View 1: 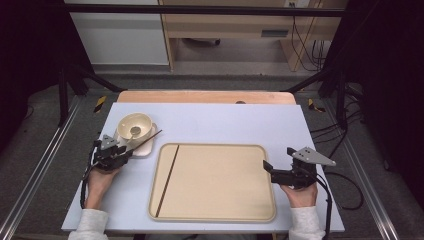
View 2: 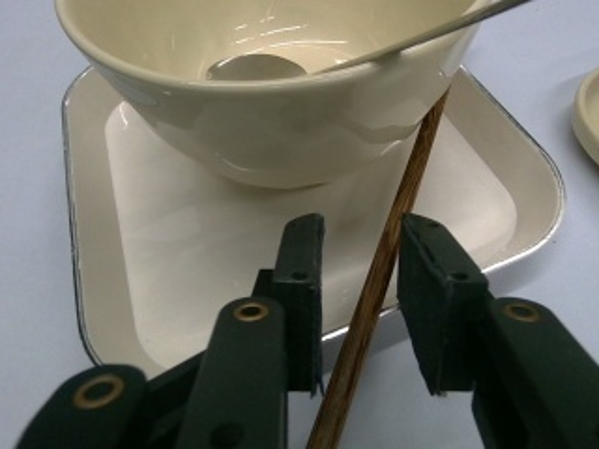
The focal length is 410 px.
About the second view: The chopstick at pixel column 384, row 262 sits 0.10m from the camera.
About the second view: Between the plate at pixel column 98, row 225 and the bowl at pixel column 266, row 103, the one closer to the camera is the bowl.
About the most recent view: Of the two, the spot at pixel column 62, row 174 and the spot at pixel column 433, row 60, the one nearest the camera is the spot at pixel column 433, row 60.
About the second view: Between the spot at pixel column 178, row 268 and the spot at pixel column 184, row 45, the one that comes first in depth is the spot at pixel column 178, row 268.
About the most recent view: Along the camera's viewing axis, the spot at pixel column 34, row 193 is 0.16m out.
